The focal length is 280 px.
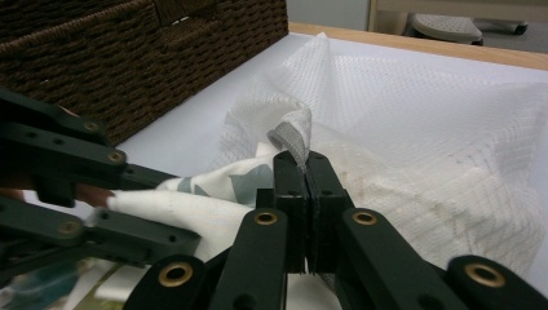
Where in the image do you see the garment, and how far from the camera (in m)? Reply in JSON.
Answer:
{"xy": [188, 207], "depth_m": 0.097}

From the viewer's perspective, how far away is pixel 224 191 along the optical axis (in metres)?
0.115

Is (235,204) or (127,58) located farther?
(127,58)

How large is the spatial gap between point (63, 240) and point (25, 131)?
54 mm

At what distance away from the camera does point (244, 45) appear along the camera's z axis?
0.388m

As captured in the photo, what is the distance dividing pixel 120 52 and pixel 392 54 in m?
0.320

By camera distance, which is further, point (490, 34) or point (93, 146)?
point (490, 34)

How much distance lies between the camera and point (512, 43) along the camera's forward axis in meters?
1.466

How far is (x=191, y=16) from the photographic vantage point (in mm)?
335

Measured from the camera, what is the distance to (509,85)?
28.4cm

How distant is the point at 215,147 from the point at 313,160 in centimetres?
18.3

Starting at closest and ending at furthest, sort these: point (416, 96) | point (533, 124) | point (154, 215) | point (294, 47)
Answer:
point (154, 215) → point (533, 124) → point (416, 96) → point (294, 47)

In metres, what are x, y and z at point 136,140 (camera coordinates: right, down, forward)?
(-0.147, -0.016, 0.300)

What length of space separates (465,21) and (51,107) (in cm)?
194.7

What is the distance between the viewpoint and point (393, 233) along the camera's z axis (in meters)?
0.064

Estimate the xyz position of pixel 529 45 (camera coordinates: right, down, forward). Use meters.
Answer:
(1.305, -0.556, 1.427)

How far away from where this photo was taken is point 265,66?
386 millimetres

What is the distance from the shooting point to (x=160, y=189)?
13.3 centimetres
